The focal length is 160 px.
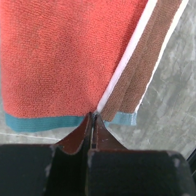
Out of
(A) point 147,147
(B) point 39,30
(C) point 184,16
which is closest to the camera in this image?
(B) point 39,30

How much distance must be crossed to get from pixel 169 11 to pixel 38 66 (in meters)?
0.114

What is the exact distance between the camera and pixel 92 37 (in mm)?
126

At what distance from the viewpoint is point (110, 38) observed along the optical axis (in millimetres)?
130

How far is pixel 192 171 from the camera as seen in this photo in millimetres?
226

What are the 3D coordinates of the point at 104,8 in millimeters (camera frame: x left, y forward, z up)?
(-5, 120, 67)

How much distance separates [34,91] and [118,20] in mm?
87

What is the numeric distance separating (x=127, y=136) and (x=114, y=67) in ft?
0.273

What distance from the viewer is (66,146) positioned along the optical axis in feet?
0.246

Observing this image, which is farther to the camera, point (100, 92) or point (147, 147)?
point (147, 147)

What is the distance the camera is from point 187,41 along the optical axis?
14.8 centimetres

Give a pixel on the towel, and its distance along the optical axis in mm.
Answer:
(52, 61), 124 mm

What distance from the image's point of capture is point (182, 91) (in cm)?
17.1

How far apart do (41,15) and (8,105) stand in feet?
0.237

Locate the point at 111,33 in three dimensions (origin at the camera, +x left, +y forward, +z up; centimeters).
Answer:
(-1.1, 12.9, 5.2)

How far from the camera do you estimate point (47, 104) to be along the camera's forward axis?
13.4cm

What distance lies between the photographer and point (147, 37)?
5.15 inches

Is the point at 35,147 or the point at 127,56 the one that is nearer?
the point at 35,147
